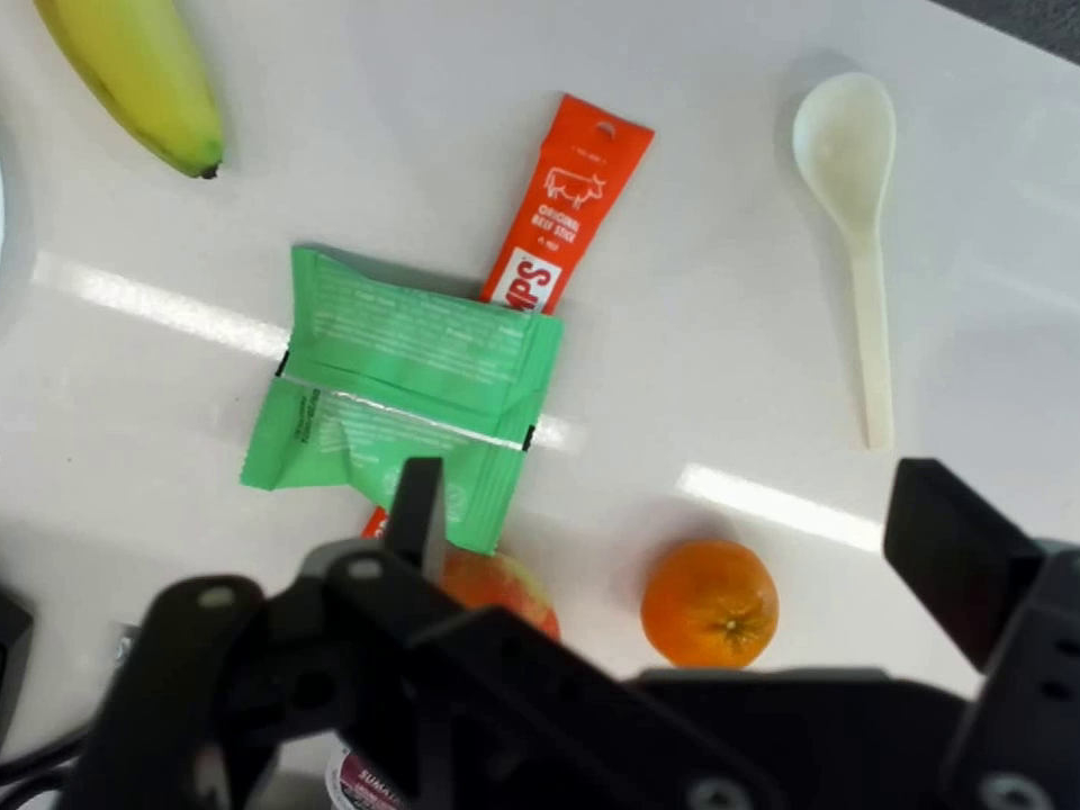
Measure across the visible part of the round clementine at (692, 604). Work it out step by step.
Actual size ≈ 5.1 cm
Edges: (642, 604), (777, 604)
Apparent size = 777 − 642 = 135 px
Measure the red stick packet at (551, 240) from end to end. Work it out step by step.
Actual size ≈ 7.5 cm
Edges: (520, 310), (609, 114)
Apparent size = √((609 − 520)² + (310 − 114)²) = 215 px
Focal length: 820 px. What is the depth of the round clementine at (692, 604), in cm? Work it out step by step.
Distance = focal length × actual size / apparent size = 820 × 5.1 / 135 = 31.0 cm
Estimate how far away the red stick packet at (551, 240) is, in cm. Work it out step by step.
Distance = focal length × actual size / apparent size = 820 × 7.5 / 215 = 28.6 cm
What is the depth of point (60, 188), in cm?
29.0
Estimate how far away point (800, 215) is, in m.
0.307
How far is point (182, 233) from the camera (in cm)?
29.7
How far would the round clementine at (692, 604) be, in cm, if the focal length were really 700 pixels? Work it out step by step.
Distance = focal length × actual size / apparent size = 700 × 5.1 / 135 = 26.4 cm
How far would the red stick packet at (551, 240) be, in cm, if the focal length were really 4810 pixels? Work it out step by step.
Distance = focal length × actual size / apparent size = 4810 × 7.5 / 215 = 167.8 cm
